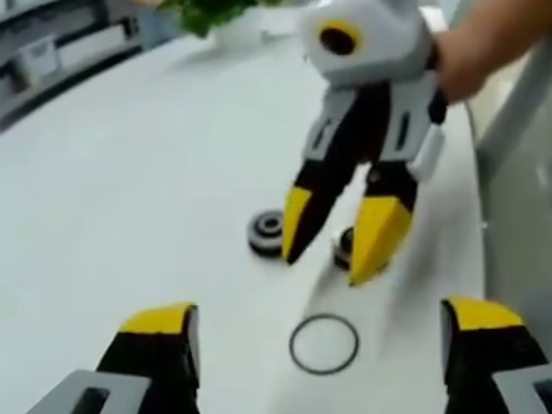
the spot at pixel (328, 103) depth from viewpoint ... 8.8 inches
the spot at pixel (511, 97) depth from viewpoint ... 10.5 inches
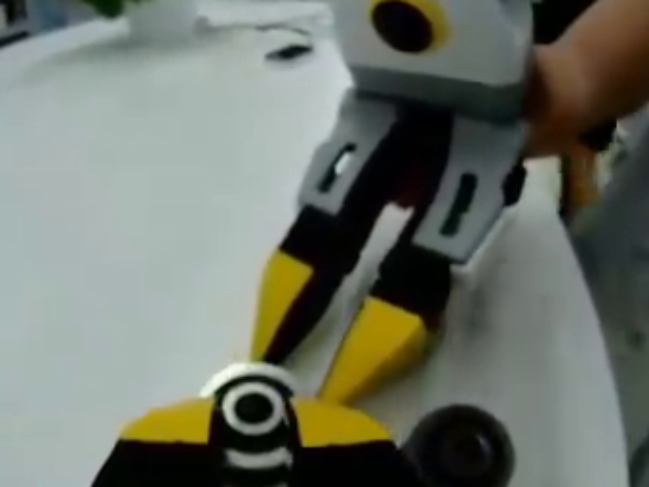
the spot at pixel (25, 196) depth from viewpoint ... 8.9 inches
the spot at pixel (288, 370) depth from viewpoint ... 6.3 inches
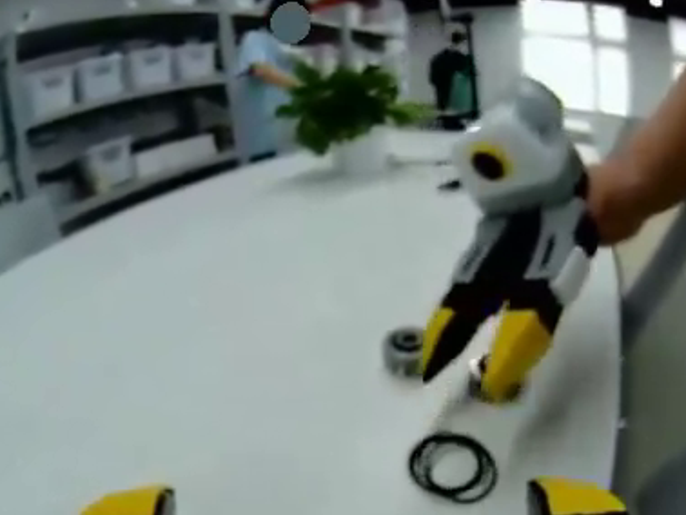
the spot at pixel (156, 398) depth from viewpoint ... 10.8 inches
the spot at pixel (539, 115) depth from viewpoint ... 8.1 inches
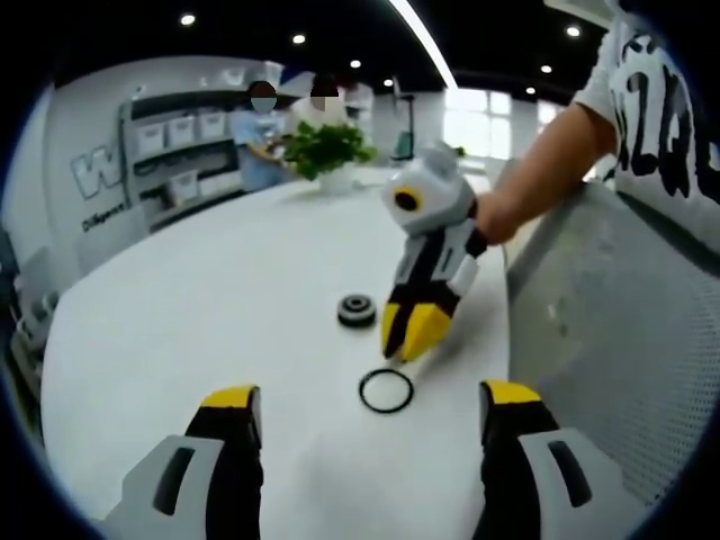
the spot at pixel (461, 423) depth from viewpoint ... 5.9 inches
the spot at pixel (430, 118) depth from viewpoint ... 156.3 inches
